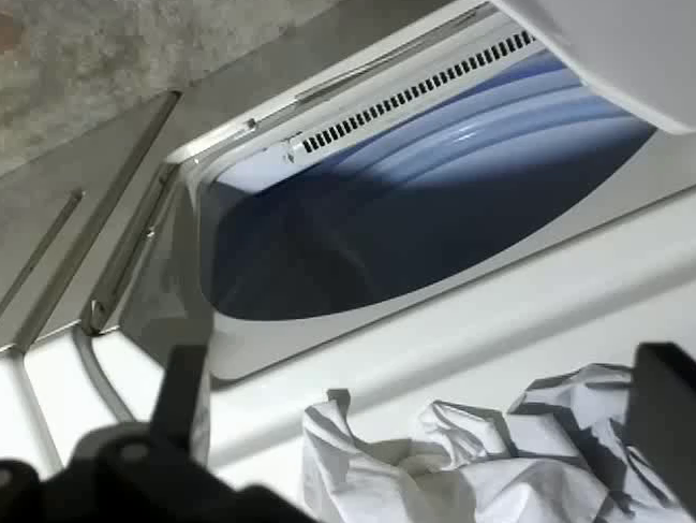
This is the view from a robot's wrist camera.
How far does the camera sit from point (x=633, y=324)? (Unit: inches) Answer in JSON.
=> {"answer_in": 21}
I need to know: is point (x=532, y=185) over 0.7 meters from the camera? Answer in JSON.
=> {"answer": true}
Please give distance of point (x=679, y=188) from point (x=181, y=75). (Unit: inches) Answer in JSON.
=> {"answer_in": 37}
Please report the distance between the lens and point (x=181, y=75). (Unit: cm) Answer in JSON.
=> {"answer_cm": 132}
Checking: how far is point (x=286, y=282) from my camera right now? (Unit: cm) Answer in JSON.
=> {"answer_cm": 112}
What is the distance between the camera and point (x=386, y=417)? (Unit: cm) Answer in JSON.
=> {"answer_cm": 56}
